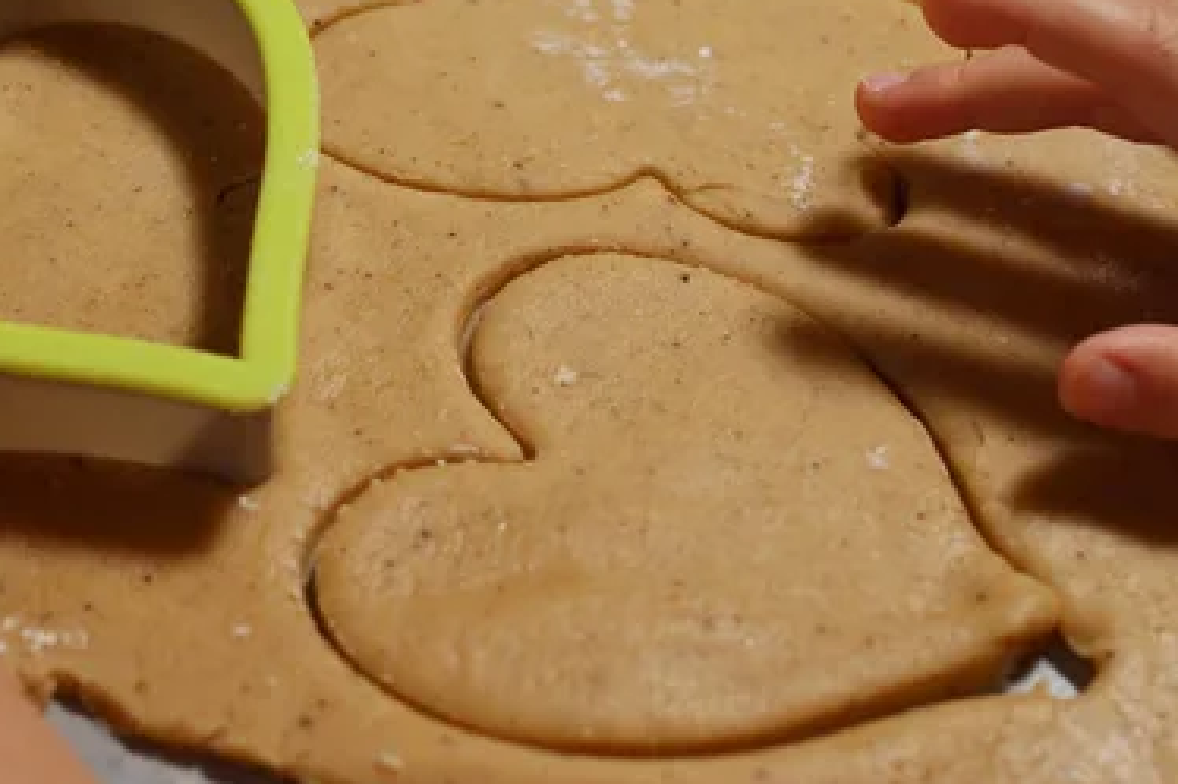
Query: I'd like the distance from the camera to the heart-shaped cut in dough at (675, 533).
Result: 34.0 cm
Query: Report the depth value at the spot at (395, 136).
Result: 37.8 cm
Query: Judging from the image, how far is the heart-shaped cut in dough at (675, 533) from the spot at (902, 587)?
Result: 2.7 cm
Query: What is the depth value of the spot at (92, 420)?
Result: 33.4 cm
